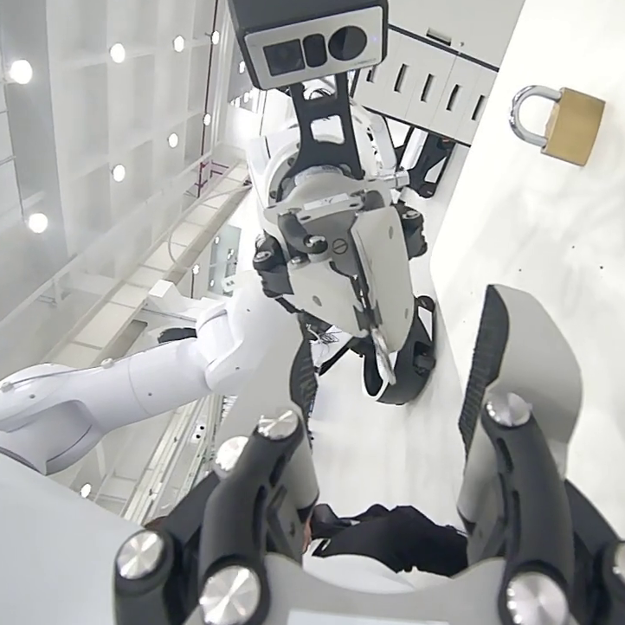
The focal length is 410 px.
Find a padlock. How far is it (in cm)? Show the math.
Pixel: (571, 125)
Edge pixels: (542, 153), (564, 88)
Size in the image = sqrt((564 - 542)**2 + (153 - 88)**2) = 69 px
Physical size ~ 4.4 cm
Distance = focal length * physical size / size in the image = 410 * 4.4 / 69 = 26.1 cm
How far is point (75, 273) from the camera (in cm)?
438.7
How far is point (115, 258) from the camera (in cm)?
496.2
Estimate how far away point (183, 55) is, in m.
4.99
